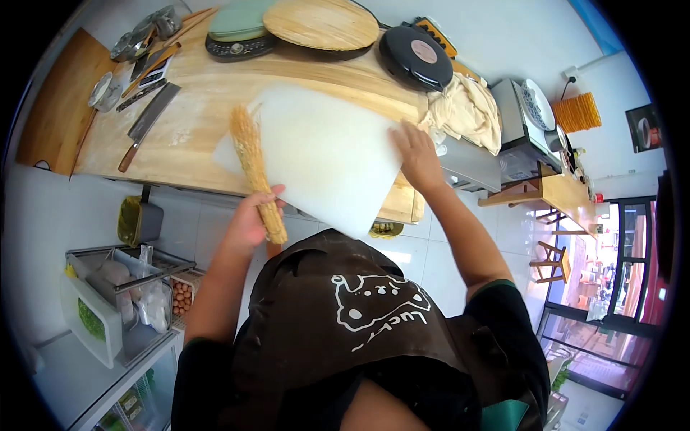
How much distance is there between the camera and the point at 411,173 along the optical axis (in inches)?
16.52

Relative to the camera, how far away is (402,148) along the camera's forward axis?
435 mm

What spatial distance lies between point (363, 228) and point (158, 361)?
1.244 metres

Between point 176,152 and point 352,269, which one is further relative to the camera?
point 176,152

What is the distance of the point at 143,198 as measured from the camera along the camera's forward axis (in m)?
1.111

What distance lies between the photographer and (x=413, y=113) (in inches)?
23.57

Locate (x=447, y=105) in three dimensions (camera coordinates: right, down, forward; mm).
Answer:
(379, -409, 599)

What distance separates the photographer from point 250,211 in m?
0.388

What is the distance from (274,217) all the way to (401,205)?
35.0 centimetres

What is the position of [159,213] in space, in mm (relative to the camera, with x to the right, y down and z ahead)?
(-1247, -90, 1190)

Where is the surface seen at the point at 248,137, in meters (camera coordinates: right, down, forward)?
(-0.174, -0.175, 0.388)

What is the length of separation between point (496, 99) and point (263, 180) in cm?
110.5

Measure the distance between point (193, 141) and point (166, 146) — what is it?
0.337 ft

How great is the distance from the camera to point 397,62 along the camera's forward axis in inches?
22.02

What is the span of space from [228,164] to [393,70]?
22.97 inches

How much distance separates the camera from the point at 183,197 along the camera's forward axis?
1.214 meters

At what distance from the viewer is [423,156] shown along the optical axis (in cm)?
39.5

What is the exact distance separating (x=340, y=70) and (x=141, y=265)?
1.257 meters

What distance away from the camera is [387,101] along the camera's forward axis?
1.965 ft
